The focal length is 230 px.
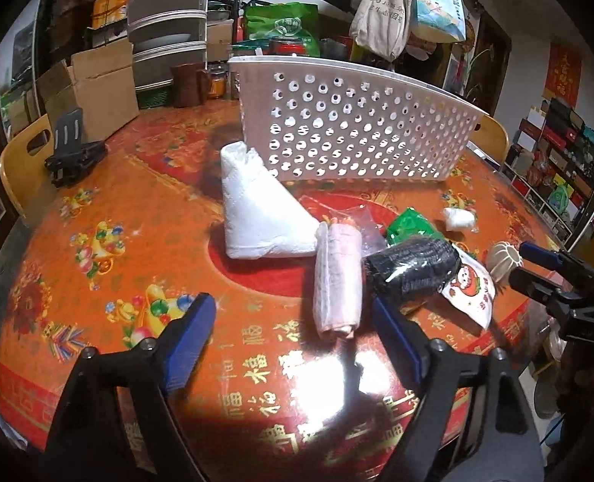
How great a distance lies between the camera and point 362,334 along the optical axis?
13.7 cm

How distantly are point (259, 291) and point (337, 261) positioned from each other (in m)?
0.058

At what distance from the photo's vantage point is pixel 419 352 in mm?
68

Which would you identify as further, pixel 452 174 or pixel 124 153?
pixel 452 174

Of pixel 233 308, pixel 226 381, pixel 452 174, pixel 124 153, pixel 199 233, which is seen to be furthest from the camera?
pixel 452 174

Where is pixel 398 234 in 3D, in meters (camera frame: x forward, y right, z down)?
(0.183, 0.085, -0.005)

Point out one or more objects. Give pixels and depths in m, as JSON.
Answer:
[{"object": "white perforated basket", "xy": [357, 130], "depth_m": 0.187}, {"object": "green packet", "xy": [410, 229], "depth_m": 0.188}, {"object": "pink rolled cloth", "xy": [338, 282], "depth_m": 0.120}, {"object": "white folded bag", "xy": [258, 217], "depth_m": 0.144}, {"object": "red patterned table", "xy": [110, 206], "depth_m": 0.195}]

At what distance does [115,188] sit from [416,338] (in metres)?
0.319

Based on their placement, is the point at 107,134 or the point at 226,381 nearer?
the point at 226,381

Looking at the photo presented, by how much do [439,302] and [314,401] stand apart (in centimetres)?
11.9

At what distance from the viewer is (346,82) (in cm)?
15.0

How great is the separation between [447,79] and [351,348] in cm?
256.2

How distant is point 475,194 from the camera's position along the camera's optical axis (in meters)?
0.283

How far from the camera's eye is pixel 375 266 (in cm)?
11.7

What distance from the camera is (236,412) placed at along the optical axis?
3.86 inches

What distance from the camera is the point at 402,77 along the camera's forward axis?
1.019ft

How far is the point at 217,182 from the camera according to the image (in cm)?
23.3

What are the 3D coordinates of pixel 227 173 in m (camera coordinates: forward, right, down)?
(0.137, -0.043, -0.042)
